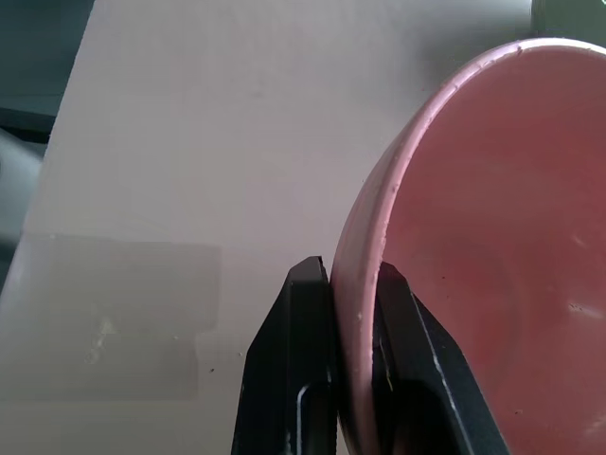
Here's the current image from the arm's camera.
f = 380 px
Operator: I need to know: is point [86, 348] nearer the camera than point [98, 147] is? Return JSON.
Robot: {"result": true}
Operator: the depth at point [44, 271] in centimetres? Return JSON.
Robot: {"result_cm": 12.8}
Operator: From the camera, how far is point [329, 310] in centimetres? Return JSON.
Robot: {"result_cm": 6.8}
Operator: Point [528, 347] and point [86, 348]: distance in centimetres? Return JSON.
Robot: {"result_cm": 15.5}
Operator: How far away does point [528, 347] sit from the point where this was shot in centimetres? Return JSON.
Robot: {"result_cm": 13.6}
Operator: Please report the distance between the lens and point [561, 298]. (in centimetres) Return JSON.
Robot: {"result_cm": 13.7}
